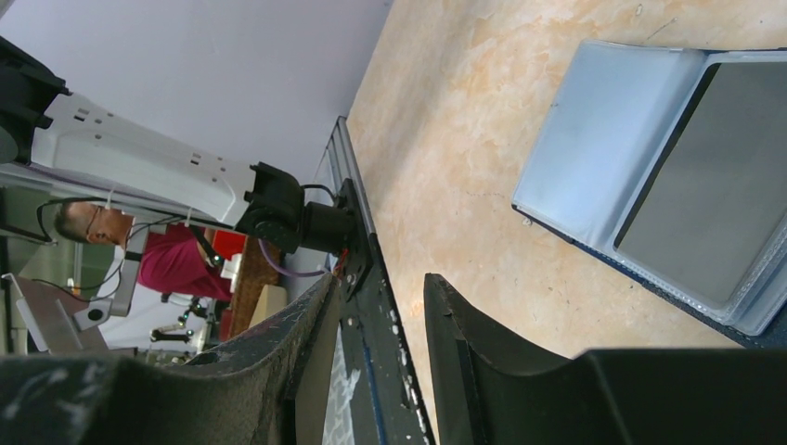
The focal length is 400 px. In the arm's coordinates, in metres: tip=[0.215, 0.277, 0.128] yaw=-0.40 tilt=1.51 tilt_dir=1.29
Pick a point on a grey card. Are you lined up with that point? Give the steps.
Grey card: pixel (715, 184)
Where the gripper would land, going straight down: (595, 328)
Offset right in the image ≈ 0.077 m
Offset up in the image ≈ 0.031 m
Image right, in the arm's axes = (cos(yaw), sin(yaw)) = (cos(-0.40), sin(-0.40)) = (0.921, -0.389)
Image up, in the arm's axes = (-sin(yaw), cos(yaw)) = (0.389, 0.921)
Move = offset right × image right + offset up × image up = 0.077 × (0.921, -0.389) + 0.031 × (0.389, 0.921) = (0.083, -0.001) m
Goal = tip + move = (0.215, 0.277) + (0.083, -0.001) = (0.298, 0.276) m
Distance to move = √(0.083² + (-0.001)²) = 0.083 m
Lined up (within 0.02 m)? 0.083 ≥ 0.02, so no
